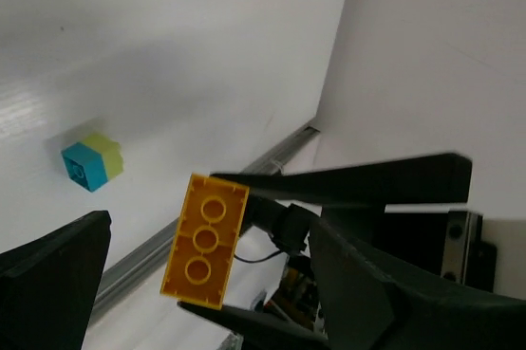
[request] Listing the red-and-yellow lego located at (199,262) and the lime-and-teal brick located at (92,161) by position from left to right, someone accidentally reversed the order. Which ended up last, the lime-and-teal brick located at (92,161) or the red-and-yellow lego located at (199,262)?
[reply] The lime-and-teal brick
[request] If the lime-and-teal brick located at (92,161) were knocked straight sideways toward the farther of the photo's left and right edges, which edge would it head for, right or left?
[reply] Right
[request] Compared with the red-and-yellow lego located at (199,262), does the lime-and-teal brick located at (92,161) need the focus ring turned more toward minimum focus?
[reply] No
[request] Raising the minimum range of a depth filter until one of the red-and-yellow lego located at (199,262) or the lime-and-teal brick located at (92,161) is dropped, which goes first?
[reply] The red-and-yellow lego
